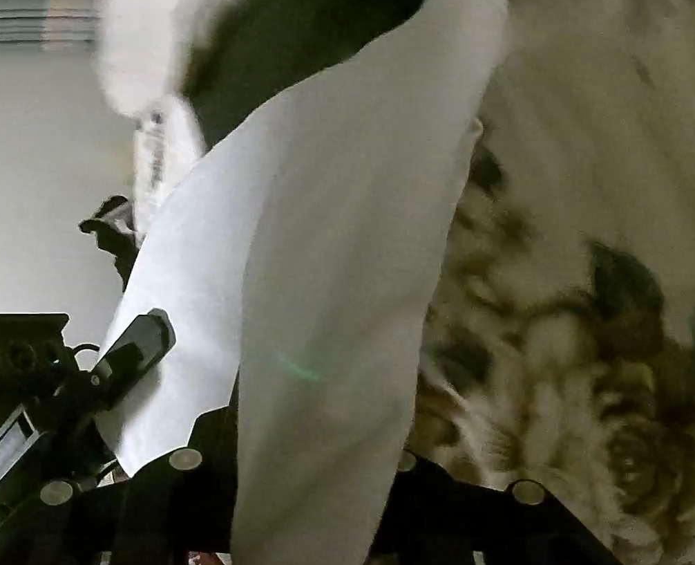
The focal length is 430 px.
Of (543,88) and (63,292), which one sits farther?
(63,292)

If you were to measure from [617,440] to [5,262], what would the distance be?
2191 mm

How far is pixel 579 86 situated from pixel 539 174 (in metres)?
0.061

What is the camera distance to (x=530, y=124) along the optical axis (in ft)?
0.752

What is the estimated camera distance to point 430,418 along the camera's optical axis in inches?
11.63

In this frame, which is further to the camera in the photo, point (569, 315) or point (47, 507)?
point (569, 315)

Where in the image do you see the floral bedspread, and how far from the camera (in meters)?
(639, 282), 0.188 meters

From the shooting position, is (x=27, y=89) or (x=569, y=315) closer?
(x=569, y=315)

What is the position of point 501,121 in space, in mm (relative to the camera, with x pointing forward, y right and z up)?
(242, 99, 98)

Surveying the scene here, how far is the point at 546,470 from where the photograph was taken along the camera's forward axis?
224 mm

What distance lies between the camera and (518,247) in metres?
0.240

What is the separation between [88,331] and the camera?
69.47 inches

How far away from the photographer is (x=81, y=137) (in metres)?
1.827

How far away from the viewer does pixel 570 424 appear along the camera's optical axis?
21.4 centimetres

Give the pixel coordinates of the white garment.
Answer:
(336, 239)

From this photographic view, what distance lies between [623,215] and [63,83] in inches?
98.56

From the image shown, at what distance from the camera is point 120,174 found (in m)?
1.960

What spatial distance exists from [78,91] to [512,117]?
7.833ft

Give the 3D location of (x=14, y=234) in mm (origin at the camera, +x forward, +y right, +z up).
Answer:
(1565, -1559, 227)
